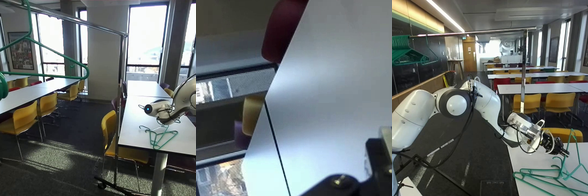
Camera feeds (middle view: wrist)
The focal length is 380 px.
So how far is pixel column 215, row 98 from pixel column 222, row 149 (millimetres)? 656
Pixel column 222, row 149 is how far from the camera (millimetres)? 2988
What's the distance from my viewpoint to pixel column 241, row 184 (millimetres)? 3289
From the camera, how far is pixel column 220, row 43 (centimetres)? 295.0
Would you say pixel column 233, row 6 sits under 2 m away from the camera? No.
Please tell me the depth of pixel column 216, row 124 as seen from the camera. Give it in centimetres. 299.6
